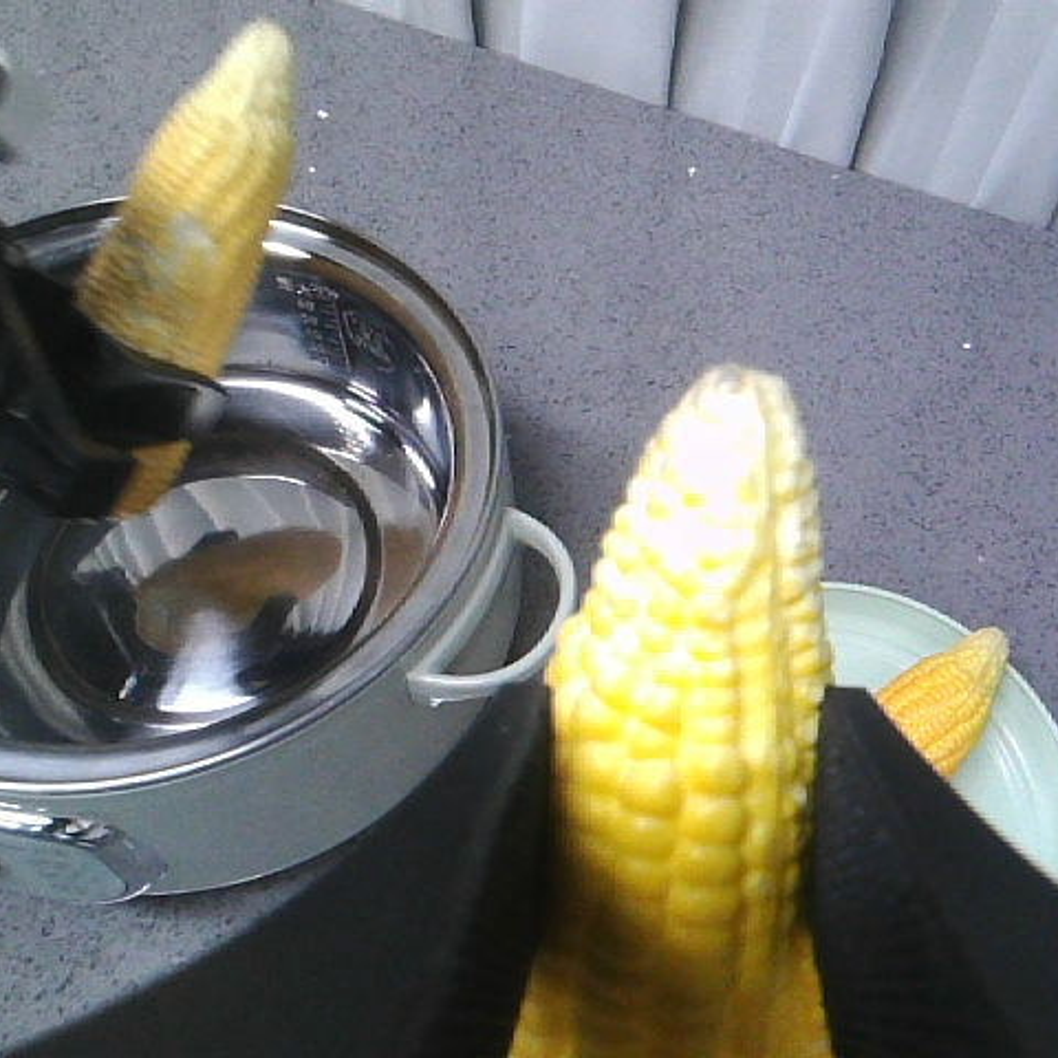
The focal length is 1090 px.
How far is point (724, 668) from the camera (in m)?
0.102
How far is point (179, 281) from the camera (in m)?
0.328
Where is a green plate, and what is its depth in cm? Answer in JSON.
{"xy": [1019, 776], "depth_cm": 44.6}
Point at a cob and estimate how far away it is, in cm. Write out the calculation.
Position in the image: (170, 276)
Edge pixels: (136, 350), (290, 42)
Span in pixels = √((290 - 136)² + (350 - 42)²) = 344 px
True span ≈ 10.3 cm
Depth = focal length · true span / span in pixels = 1090 · 10.3 / 344 = 32.6 cm
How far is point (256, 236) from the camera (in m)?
0.337
